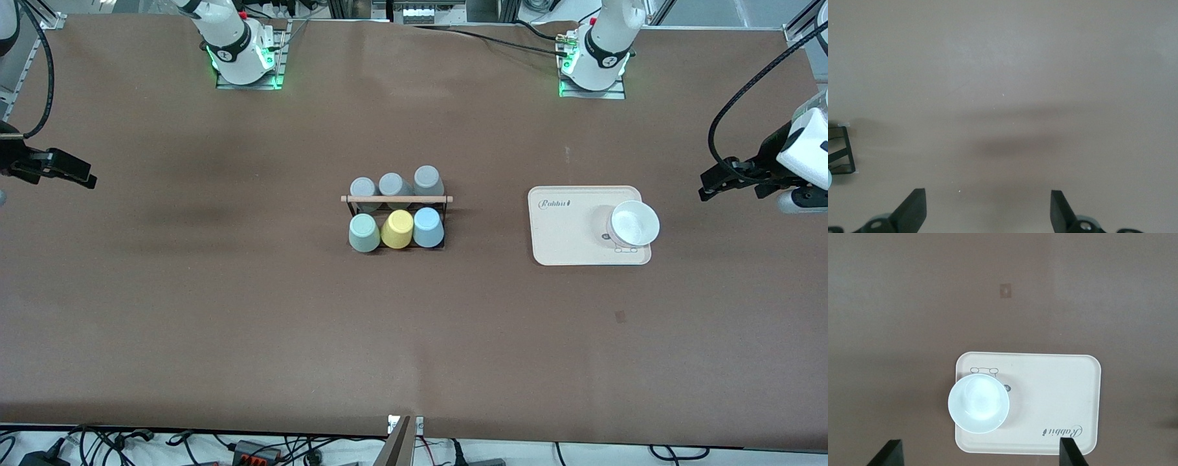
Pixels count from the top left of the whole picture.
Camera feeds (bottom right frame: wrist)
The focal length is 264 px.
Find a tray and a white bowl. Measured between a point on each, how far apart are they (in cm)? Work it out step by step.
Tray: pixel (1065, 389), depth: about 56.3 cm
White bowl: pixel (978, 404), depth: about 55.1 cm
Difference in the image plane: about 18.7 cm
Depth difference = 56.3 - 55.1 = 1.2 cm
Total distance = sqrt(difference in the image plane^2 + depth difference^2) = sqrt(18.7^2 + 1.2^2) = 18.7 cm
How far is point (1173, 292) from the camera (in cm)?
54.8
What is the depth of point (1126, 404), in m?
0.568
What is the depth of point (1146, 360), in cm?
56.0
